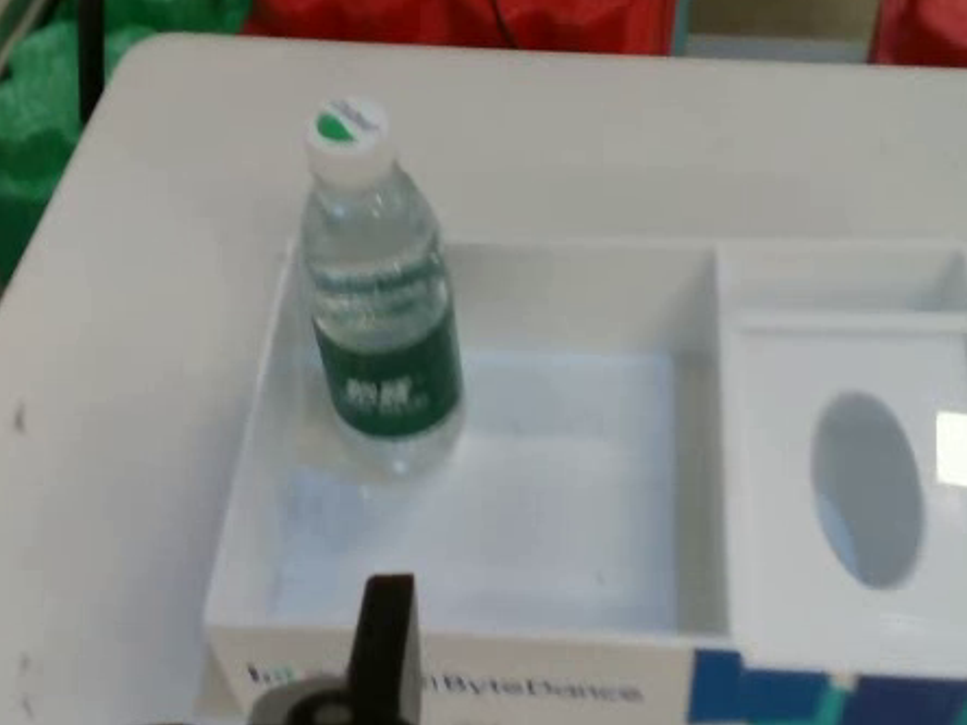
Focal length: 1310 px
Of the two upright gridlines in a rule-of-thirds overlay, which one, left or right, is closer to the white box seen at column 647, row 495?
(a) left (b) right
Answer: b
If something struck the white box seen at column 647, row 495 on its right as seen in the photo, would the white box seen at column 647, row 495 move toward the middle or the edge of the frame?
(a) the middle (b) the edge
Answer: a
